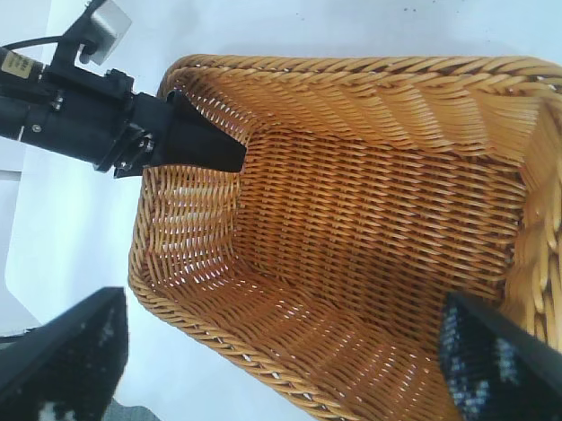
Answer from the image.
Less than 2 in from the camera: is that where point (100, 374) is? No
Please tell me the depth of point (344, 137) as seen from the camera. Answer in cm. Depth: 35.0 cm.
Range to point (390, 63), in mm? Depth: 244 mm.
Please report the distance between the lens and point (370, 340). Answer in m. Roughly 0.314 m.
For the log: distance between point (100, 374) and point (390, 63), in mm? It comes to 207 mm.
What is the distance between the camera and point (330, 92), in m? I'd estimate 0.282 m.
